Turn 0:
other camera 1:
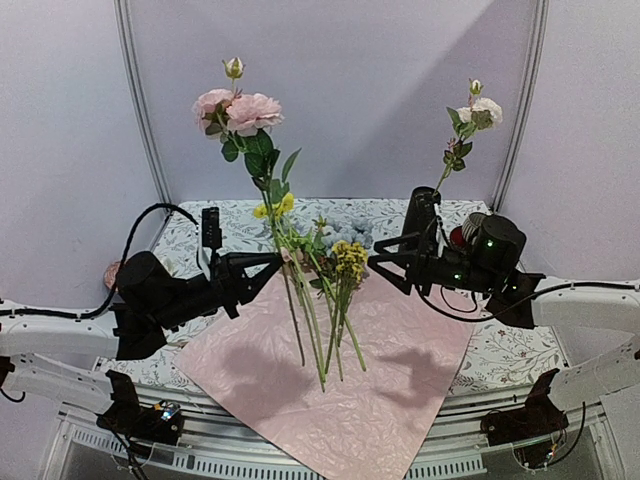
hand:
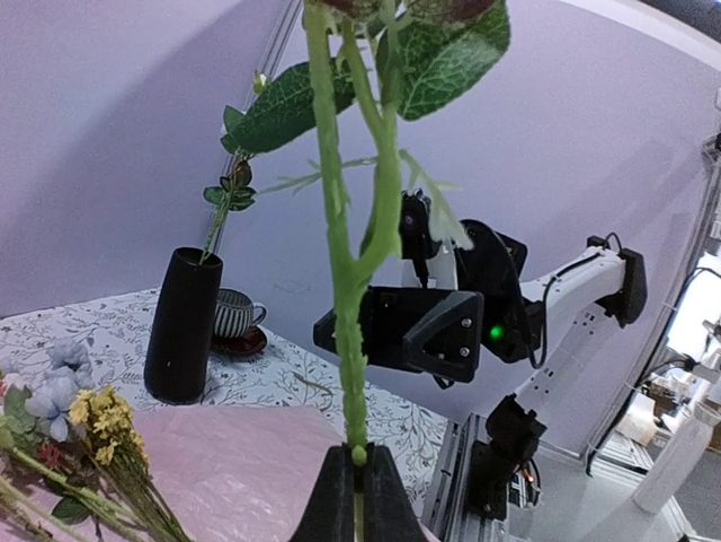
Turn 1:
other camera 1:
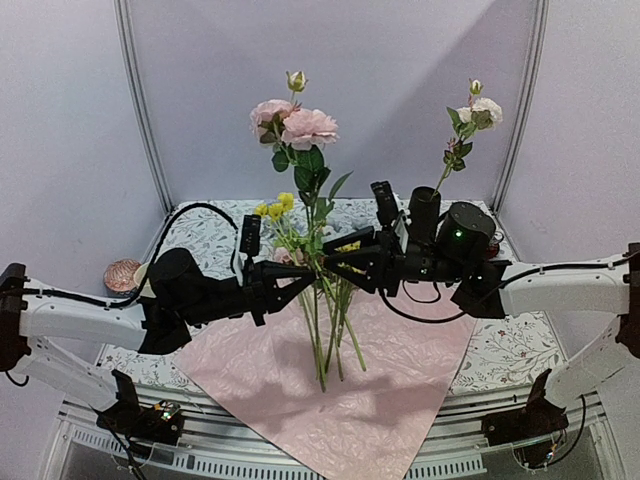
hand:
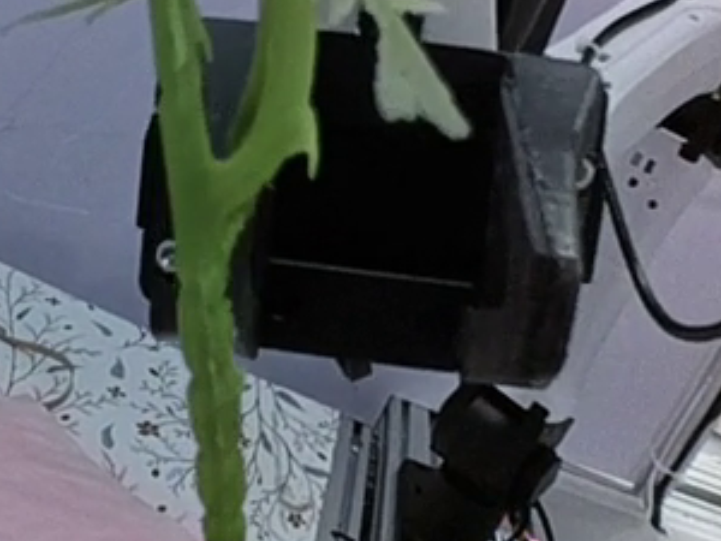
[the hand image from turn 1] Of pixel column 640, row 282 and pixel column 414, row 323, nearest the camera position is pixel column 414, row 323.
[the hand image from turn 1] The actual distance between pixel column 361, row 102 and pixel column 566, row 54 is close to 23.2 cm.
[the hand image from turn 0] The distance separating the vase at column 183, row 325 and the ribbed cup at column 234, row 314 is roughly 22.1 cm.
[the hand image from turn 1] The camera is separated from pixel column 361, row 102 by 16.2 cm.
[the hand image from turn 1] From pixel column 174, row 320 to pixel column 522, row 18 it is 15.8 cm.
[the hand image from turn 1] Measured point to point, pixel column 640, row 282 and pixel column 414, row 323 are 36.7 cm apart.
